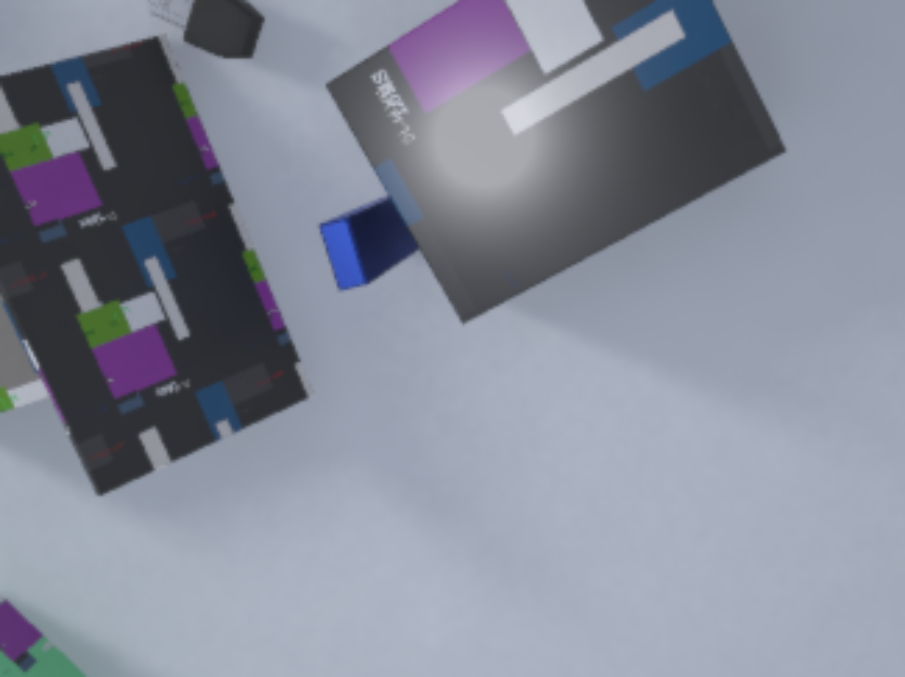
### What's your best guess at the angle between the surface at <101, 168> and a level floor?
45°.

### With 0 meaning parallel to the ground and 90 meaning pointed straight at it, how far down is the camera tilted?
72°.

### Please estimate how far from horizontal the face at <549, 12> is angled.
0°.

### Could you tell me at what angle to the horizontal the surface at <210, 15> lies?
1°.

